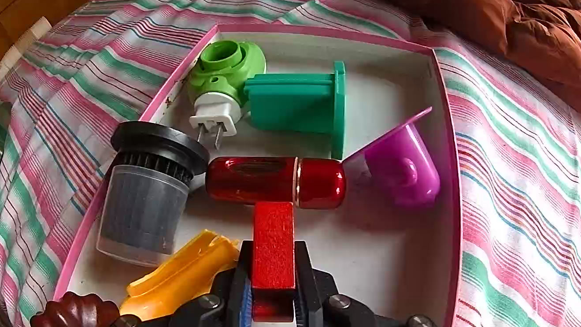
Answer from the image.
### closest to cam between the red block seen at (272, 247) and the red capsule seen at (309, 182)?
The red block.

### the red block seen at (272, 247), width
1.5 cm.

